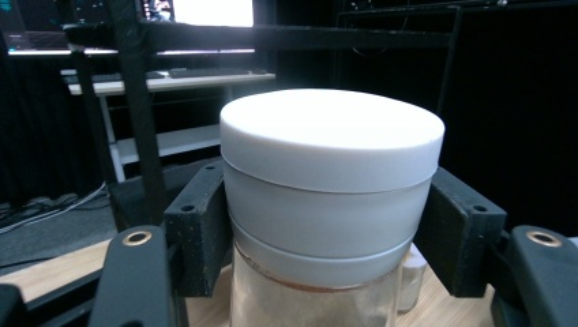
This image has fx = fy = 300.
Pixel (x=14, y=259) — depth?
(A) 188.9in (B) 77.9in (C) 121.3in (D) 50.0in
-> D
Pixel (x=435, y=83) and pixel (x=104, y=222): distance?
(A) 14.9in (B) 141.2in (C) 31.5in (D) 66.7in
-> D
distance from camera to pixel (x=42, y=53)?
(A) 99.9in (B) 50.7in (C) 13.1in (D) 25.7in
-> B
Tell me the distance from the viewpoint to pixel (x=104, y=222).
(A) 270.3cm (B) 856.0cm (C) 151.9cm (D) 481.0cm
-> C
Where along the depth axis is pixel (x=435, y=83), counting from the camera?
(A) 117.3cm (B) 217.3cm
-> A
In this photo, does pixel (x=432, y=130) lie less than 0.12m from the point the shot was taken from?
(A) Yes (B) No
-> A
